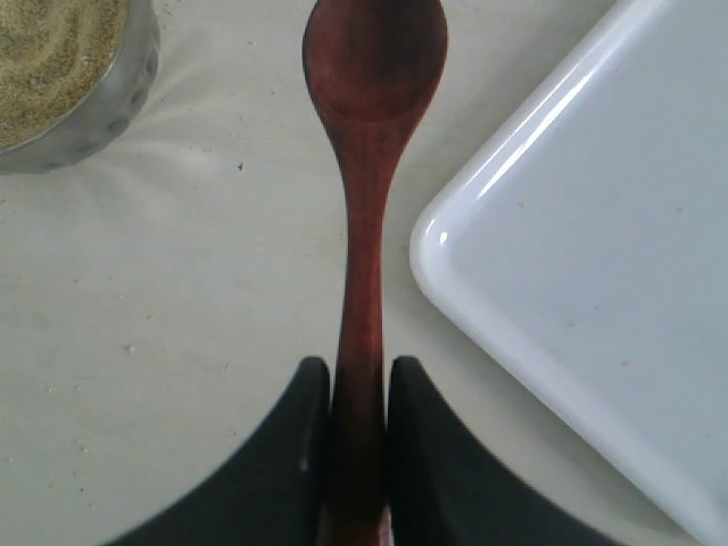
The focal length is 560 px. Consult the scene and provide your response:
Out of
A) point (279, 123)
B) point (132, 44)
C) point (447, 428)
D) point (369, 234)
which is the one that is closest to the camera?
point (447, 428)

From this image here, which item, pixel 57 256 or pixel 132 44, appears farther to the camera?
pixel 57 256

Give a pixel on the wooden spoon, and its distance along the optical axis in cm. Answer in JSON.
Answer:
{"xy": [367, 206], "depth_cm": 11.5}

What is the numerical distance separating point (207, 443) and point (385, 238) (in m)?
0.128

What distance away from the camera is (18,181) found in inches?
12.32

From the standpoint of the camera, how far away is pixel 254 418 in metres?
0.264

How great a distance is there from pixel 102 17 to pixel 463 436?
276 millimetres

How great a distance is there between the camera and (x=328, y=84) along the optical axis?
121 mm

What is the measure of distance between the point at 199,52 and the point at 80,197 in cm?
10.3

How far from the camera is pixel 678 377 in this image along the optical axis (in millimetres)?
240

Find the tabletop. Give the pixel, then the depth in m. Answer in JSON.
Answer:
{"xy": [171, 319], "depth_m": 0.282}

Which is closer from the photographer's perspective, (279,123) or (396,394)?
(396,394)

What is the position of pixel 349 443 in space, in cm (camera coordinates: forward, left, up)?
(9.4, 0.2, -3.3)

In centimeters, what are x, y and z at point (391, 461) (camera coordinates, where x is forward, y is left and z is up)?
(9.6, -0.5, -3.6)

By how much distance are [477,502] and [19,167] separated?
0.258 metres

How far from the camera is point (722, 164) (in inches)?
10.18

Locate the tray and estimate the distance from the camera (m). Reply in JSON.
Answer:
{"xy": [590, 261], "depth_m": 0.257}

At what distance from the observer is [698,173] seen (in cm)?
25.9

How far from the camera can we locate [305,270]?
277mm

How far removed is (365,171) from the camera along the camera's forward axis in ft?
0.387
